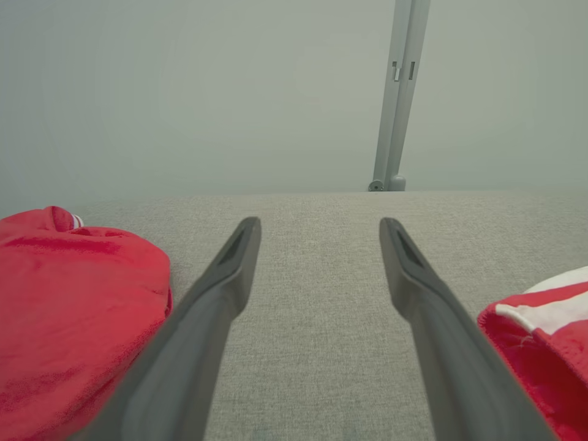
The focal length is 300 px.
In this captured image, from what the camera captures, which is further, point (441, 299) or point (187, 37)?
point (187, 37)

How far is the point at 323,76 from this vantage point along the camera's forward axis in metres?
0.585

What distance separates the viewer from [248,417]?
170 millimetres

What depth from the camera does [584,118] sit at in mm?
649

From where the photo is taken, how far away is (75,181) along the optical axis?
2.252 feet

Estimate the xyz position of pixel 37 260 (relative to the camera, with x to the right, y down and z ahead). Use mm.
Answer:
(-185, 29, 221)

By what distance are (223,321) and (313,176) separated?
2.115 ft

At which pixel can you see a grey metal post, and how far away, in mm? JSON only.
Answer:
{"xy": [399, 92], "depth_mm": 615}

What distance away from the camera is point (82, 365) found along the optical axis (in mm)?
154

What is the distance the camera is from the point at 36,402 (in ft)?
0.483

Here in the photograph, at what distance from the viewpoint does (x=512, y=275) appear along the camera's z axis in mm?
250

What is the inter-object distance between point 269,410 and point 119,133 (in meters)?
0.646

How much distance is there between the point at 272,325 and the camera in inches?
8.58

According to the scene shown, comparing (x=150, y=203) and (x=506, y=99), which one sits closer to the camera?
(x=150, y=203)

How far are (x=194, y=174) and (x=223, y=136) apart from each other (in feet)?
0.379

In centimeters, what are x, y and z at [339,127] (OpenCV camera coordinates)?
(9.9, -20.3, 64.2)

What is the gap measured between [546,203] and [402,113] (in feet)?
1.166

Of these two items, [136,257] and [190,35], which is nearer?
[136,257]
